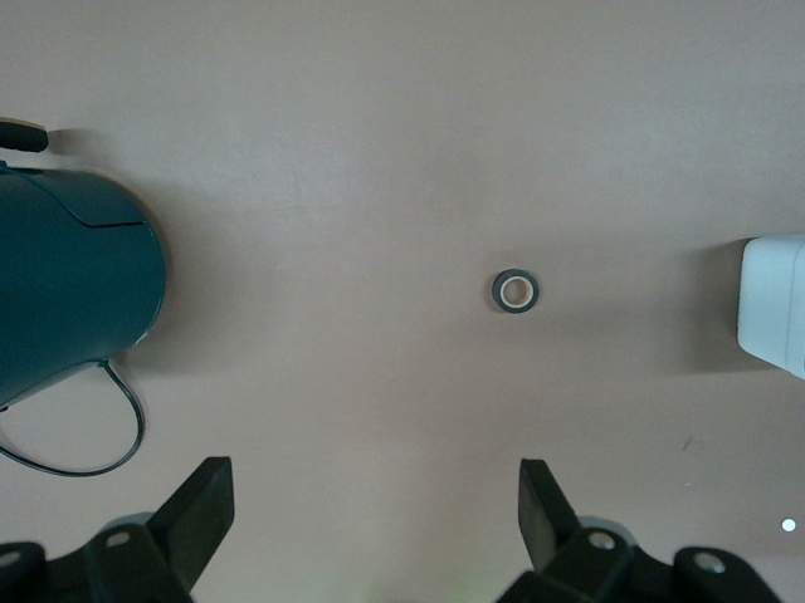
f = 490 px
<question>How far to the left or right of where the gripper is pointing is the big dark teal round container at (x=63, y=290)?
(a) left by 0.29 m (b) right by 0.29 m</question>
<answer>(a)</answer>
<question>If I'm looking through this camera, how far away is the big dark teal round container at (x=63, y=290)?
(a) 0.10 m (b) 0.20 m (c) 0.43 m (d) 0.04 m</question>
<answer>(c)</answer>
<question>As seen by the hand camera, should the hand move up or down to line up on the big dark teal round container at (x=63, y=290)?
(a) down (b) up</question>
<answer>(b)</answer>
